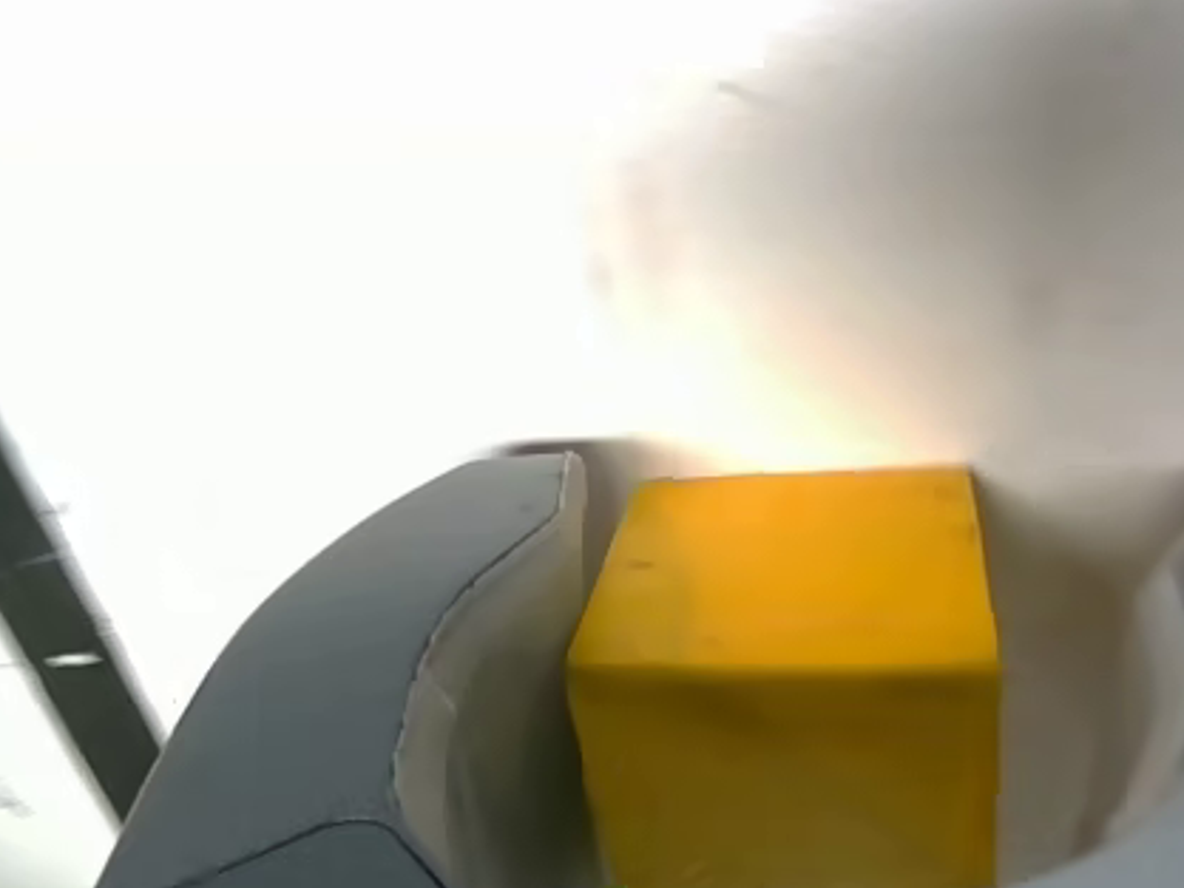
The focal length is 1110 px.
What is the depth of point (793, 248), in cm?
12.1
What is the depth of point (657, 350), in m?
0.130
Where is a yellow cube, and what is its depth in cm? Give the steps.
Location: (787, 639)
Edge pixels: (569, 700), (997, 684)
Size in the image = sqrt((997 - 569)**2 + (700 - 684)**2) = 428 px
True size ~ 4.0 cm
Distance = focal length * true size / size in the image = 1110 * 4.0 / 428 = 10.4 cm
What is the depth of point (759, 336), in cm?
12.7
